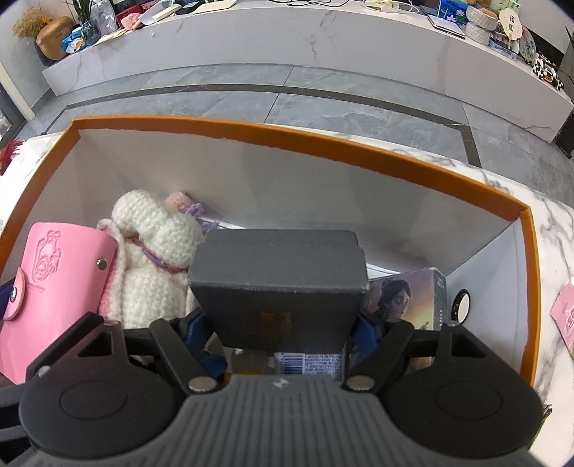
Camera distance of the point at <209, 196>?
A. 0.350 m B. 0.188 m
B
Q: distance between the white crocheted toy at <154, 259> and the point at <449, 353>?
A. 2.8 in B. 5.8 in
B
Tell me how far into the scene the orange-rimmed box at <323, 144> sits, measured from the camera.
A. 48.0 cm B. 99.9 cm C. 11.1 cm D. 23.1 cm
C
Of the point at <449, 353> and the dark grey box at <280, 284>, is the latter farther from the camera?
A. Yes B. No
A
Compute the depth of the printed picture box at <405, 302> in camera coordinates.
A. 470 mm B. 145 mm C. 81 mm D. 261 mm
B
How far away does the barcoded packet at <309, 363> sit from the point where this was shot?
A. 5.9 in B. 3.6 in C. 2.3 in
A
